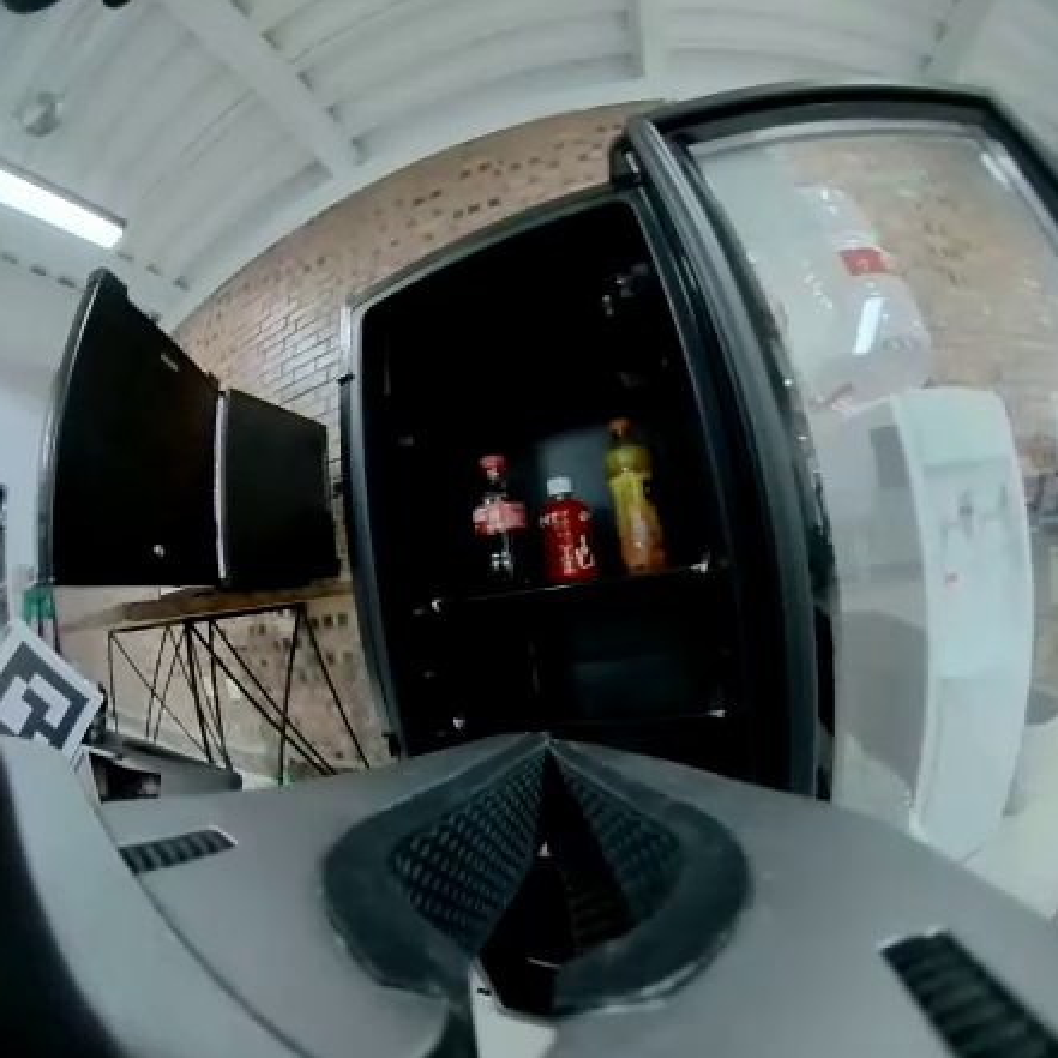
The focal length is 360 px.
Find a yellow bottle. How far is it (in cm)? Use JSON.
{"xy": [641, 536], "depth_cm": 48.9}
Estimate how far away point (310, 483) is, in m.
0.89
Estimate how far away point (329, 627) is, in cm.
110.8
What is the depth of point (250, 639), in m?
1.22
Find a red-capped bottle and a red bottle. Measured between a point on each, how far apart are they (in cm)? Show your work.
Red-capped bottle: at (497, 519), depth ≈ 41.1 cm
Red bottle: at (567, 519), depth ≈ 47.0 cm
Offset in the image plane ≈ 8.1 cm
Depth offset = 47.0 - 41.1 = 5.9 cm
Distance = √(offset in the image plane² + depth offset²) = √(8.1² + 5.9²) = 10.0 cm
